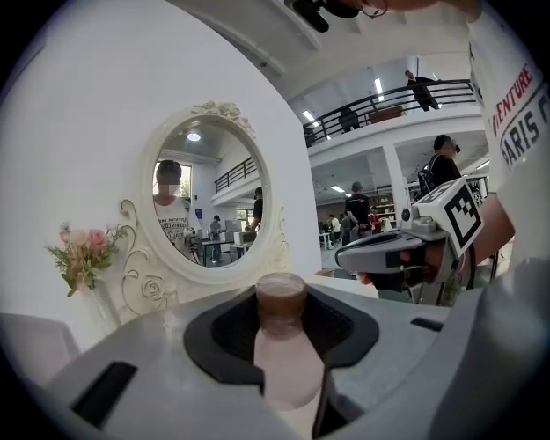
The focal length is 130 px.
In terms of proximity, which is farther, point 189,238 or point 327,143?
point 327,143

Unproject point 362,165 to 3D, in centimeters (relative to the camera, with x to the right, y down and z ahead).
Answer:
(240.9, -153.3, 314.3)

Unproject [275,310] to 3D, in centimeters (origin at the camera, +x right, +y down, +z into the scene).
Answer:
(0.0, 5.7, 7.4)

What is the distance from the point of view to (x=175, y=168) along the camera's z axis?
347 mm

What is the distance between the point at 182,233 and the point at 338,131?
4003 millimetres

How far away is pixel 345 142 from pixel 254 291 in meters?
3.35

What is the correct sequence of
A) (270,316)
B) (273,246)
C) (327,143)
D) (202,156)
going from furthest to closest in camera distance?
(327,143) → (273,246) → (202,156) → (270,316)

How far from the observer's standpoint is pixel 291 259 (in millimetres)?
699

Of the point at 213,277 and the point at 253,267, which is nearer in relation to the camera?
the point at 213,277

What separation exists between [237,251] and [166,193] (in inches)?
12.24

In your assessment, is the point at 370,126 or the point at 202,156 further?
the point at 370,126

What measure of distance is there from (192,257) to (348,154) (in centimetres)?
317.0

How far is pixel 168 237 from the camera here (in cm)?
31.7

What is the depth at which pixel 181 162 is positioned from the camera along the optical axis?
0.36 m

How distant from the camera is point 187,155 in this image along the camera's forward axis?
378 millimetres

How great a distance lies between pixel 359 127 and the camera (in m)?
2.69

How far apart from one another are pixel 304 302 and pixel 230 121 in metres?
0.65

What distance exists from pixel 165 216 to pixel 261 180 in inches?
17.32

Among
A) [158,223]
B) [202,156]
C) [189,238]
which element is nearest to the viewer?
[158,223]

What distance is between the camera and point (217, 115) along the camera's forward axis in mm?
427

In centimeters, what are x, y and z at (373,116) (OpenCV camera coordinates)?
(225.1, -238.4, 215.8)

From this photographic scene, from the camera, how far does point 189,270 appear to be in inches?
13.08

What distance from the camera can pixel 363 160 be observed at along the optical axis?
111.46 inches
